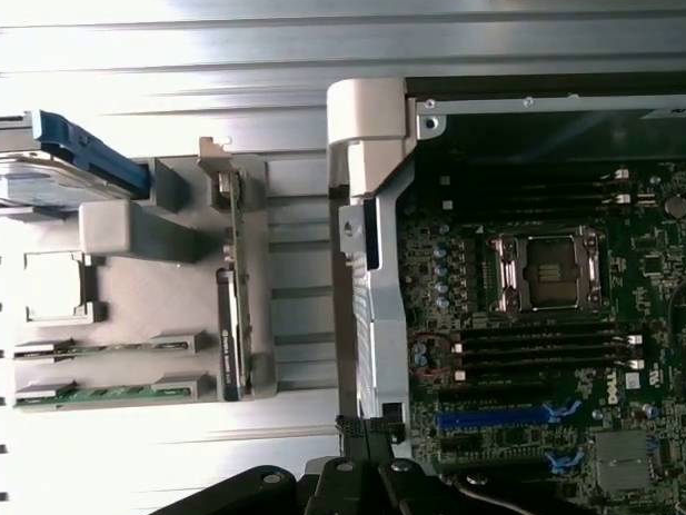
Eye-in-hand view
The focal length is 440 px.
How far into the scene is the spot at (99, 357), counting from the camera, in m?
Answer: 0.36 m.
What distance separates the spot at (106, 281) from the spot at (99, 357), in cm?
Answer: 6 cm.
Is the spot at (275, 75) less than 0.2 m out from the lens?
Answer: No.
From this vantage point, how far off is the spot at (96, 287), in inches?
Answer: 14 in.
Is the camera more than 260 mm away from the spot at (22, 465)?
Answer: Yes.
